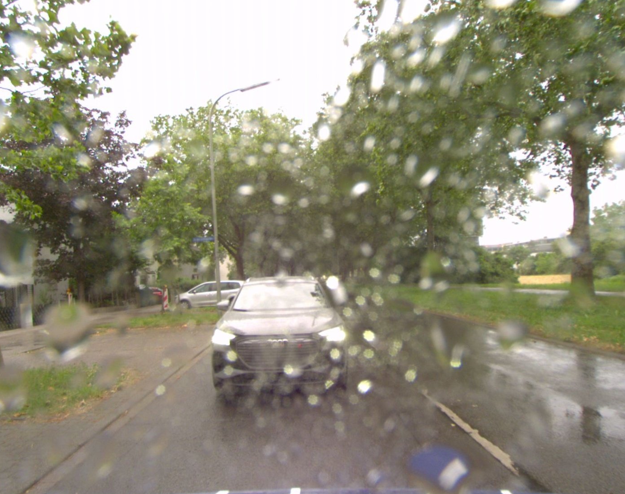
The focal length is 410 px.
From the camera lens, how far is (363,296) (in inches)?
1310

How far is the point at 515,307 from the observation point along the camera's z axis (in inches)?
581

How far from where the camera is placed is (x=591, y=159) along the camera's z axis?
13071 millimetres

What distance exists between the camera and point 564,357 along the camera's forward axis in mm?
8292

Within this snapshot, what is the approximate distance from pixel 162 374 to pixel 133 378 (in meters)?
0.53

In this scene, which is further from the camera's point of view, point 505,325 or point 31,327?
point 31,327

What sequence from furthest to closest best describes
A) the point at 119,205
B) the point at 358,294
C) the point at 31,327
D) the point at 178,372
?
1. the point at 358,294
2. the point at 119,205
3. the point at 31,327
4. the point at 178,372

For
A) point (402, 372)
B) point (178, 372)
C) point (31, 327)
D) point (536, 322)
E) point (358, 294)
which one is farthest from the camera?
point (358, 294)

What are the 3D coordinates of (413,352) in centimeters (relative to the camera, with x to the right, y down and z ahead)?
(217, 230, 881)

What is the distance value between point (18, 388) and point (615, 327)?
469 inches

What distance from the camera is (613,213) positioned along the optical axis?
73.1 metres

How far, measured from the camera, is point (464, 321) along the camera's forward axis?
1355 cm

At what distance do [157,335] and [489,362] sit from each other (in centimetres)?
997

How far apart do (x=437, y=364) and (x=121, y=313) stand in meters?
21.2

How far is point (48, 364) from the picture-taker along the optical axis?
28.4ft

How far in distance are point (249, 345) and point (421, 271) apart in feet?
179

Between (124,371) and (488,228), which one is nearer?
(124,371)

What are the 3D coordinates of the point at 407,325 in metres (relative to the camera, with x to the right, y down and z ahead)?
(3.06, 2.63, 13.38)

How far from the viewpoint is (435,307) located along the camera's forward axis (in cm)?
1792

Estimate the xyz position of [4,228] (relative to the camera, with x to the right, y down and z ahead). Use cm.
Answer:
(-1596, -89, 2064)

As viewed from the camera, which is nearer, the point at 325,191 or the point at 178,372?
the point at 178,372

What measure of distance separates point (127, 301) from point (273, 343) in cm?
2467

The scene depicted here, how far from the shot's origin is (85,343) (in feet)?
39.2
